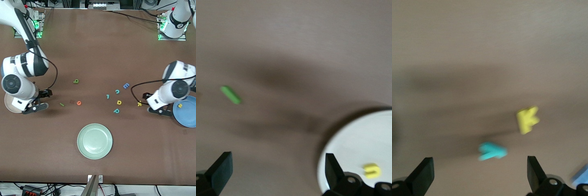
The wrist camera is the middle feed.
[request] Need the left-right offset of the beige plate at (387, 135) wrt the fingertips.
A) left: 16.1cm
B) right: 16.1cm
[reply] B)
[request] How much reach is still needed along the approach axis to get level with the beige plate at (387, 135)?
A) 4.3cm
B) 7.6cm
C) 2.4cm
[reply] B)
